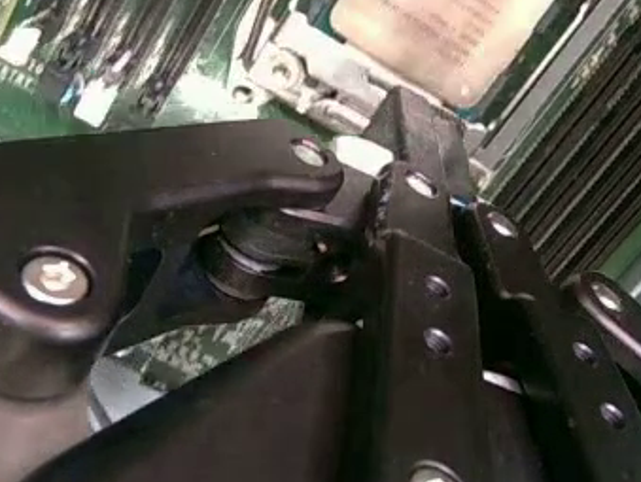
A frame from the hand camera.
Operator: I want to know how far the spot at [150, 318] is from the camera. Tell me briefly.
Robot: Around 10.6 cm.
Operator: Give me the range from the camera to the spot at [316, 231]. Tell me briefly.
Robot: I'd say 11.8 cm.
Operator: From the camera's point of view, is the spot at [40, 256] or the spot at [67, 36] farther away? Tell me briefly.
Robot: The spot at [67, 36], it's more distant.
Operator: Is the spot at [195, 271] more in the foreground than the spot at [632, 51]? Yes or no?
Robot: yes
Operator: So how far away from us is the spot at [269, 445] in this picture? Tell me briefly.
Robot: I'd estimate 7.3 cm.
